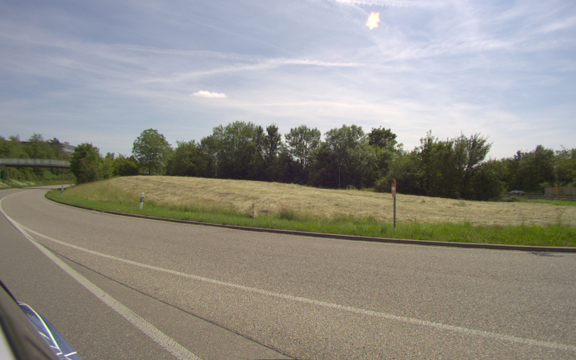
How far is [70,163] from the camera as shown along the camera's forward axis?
2396 inches

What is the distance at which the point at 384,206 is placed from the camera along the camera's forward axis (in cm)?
1573

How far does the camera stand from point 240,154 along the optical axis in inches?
2287

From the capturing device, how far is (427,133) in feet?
130

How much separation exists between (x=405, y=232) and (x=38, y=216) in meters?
17.3

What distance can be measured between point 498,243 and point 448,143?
1296 inches

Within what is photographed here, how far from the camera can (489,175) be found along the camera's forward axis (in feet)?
109

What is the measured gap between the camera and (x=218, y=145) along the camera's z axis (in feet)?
193

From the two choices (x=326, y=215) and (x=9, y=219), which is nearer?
(x=326, y=215)

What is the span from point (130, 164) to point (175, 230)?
68.0 m

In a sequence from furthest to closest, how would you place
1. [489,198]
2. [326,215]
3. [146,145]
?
[146,145], [489,198], [326,215]

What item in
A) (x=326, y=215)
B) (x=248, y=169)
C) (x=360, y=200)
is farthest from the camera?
(x=248, y=169)

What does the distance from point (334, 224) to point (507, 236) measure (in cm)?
453

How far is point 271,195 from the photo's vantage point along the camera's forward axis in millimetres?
19504

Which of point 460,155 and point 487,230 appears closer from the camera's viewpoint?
point 487,230

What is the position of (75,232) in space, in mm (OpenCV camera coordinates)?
(-6761, 1688, 9722)

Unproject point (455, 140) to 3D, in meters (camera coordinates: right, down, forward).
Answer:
(20.90, -4.57, 36.30)

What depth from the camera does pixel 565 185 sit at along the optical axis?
55178 millimetres

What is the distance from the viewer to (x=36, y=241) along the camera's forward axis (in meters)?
8.13

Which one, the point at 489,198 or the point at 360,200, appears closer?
the point at 360,200

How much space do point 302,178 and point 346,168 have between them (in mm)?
9197

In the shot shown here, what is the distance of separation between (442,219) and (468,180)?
92.3ft

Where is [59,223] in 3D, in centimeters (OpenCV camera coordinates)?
(-900, 175, 1202)
